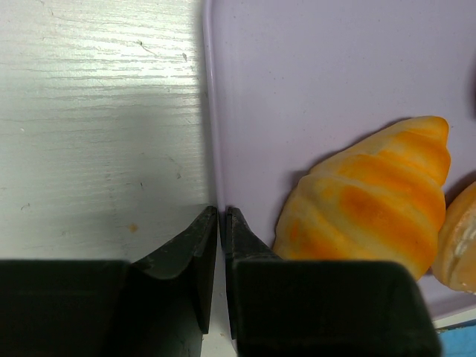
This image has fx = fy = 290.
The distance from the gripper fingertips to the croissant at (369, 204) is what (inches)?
2.7
